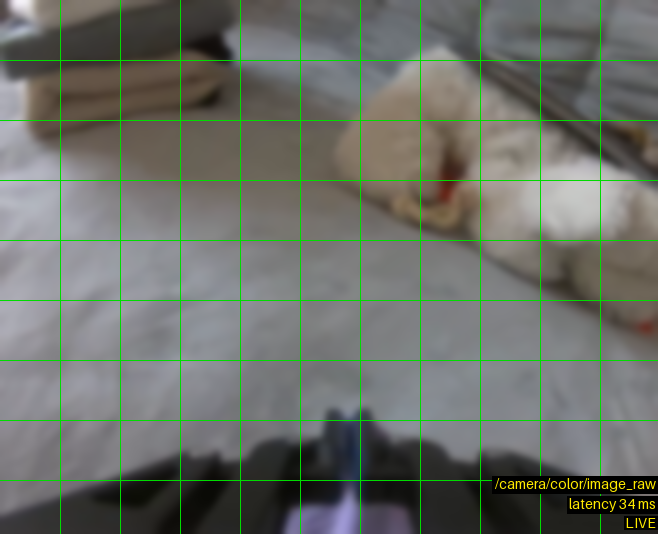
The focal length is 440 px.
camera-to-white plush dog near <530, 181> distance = 280mm
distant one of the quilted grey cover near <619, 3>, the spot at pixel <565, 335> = the quilted grey cover near <619, 3>
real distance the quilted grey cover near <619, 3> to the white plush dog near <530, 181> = 301mm
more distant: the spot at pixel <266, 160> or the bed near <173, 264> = the spot at pixel <266, 160>
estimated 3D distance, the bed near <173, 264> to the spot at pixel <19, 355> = 96mm
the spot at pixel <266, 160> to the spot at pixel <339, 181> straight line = 58mm
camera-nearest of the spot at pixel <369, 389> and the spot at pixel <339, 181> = the spot at pixel <369, 389>
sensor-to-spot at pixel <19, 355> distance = 167mm
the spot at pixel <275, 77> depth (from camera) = 453mm
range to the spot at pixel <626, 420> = 209mm
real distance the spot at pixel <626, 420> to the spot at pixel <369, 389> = 163mm
